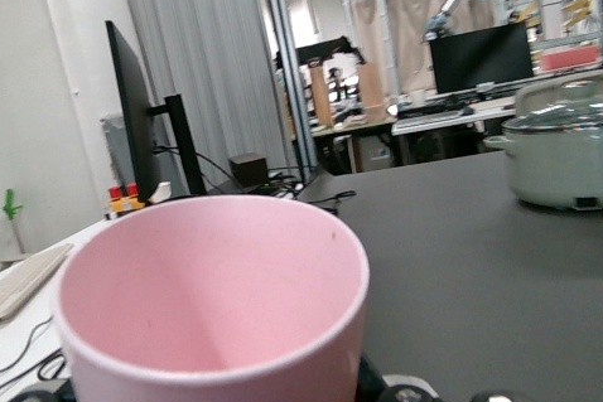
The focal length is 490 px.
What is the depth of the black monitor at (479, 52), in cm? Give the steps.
True size ≈ 29.4 cm
Opposite edges: (476, 31), (485, 82)
Apparent size = sqrt((485 - 476)^2 + (82 - 31)^2) = 52 px
Distance from the camera = focal length * true size / apparent size = 490 * 29.4 / 52 = 277.0 cm
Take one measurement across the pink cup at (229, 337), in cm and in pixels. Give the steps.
True size ≈ 5.8 cm
Opposite edges: (61, 337), (361, 337)
Apparent size = 361 - 61 = 300 px
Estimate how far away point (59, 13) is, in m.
2.263
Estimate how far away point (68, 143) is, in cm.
239.5
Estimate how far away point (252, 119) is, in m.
2.688
